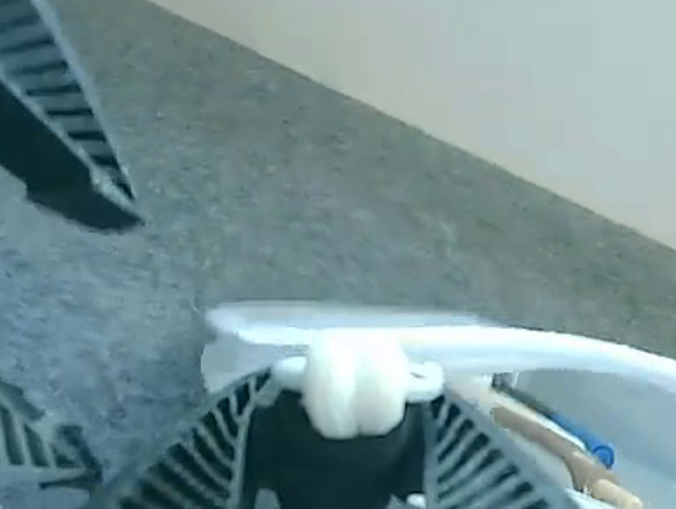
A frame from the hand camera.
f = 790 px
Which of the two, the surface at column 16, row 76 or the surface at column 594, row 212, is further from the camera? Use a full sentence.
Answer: In terms of distance to the camera, between the surface at column 16, row 76 and the surface at column 594, row 212 the larger belongs to the surface at column 594, row 212.
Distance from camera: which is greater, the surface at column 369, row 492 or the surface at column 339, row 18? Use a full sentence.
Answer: Depth comparison of the surface at column 369, row 492 and the surface at column 339, row 18: the farther is the surface at column 339, row 18.
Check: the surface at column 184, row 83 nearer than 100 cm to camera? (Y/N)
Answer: Y.
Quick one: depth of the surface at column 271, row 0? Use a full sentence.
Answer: The camera's distance to the surface at column 271, row 0 comes out to 54.3 cm.
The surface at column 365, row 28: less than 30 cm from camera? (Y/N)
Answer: N.
